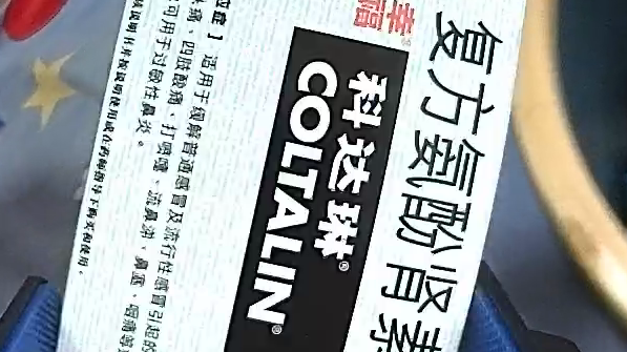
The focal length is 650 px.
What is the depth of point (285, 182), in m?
0.11
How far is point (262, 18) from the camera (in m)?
0.11
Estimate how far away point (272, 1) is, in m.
0.11
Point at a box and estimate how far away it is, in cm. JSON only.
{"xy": [290, 187], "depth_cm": 10.6}
